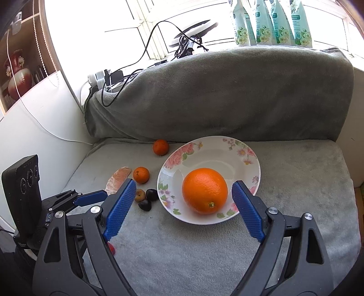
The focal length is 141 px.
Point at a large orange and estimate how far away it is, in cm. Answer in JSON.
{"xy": [205, 190], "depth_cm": 16.4}
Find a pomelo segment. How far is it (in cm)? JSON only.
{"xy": [117, 180], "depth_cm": 30.9}
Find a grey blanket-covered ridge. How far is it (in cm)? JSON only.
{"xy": [227, 95], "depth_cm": 23.7}
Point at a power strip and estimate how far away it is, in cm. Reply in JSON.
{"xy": [106, 77], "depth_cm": 38.0}
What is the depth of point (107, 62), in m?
0.57
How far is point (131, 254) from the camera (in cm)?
16.8
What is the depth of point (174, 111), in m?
0.29
